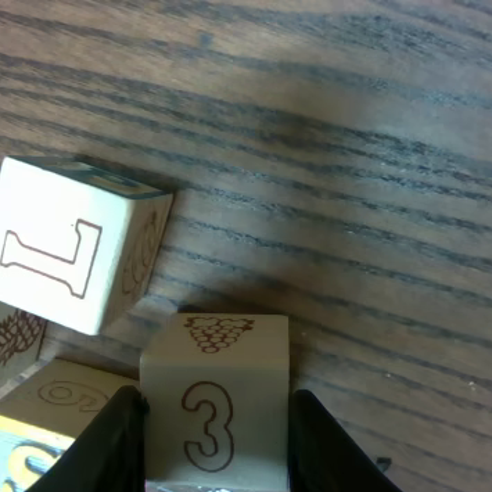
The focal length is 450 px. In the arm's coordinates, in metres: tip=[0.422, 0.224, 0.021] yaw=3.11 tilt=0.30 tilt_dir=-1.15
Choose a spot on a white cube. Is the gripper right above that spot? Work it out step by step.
White cube: pixel (215, 359)
Where the gripper would land: (228, 412)
Gap right in the picture ~ -0.001 m
Gap up in the picture ~ 0.013 m
Picture right, in the arm's axes = (cos(yaw), sin(yaw)) = (cos(3.11), sin(3.11)) = (-1.000, 0.032)
Picture up, in the arm's axes = (-sin(yaw), cos(yaw)) = (-0.032, -1.000)
Move = gap right * picture right + gap up * picture up = -0.001 * (-1.000, 0.032) + 0.013 * (-0.032, -1.000) = (0.001, -0.013) m
New position = tip + move = (0.422, 0.224) + (0.001, -0.013) = (0.423, 0.211) m
Distance to move = sqrt(0.001**2 + (-0.013)**2) = 0.013 m
Lined up (within 0.02 m)? 0.013 < 0.02, so yes
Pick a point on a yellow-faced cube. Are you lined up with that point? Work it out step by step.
Yellow-faced cube: pixel (36, 420)
Where the gripper would land: (228, 412)
Gap right in the picture ~ -0.043 m
Gap up in the picture ~ -0.005 m
Picture right, in the arm's axes = (cos(yaw), sin(yaw)) = (cos(3.11), sin(3.11)) = (-1.000, 0.032)
Picture up, in the arm's axes = (-sin(yaw), cos(yaw)) = (-0.032, -1.000)
Move = gap right * picture right + gap up * picture up = -0.043 * (-1.000, 0.032) + (-0.005) * (-0.032, -1.000) = (0.043, 0.004) m
New position = tip + move = (0.422, 0.224) + (0.043, 0.004) = (0.465, 0.228) m
Distance to move = sqrt(0.043**2 + 0.004**2) = 0.043 m
Lined up (within 0.02 m)? 0.043 >= 0.02, so no
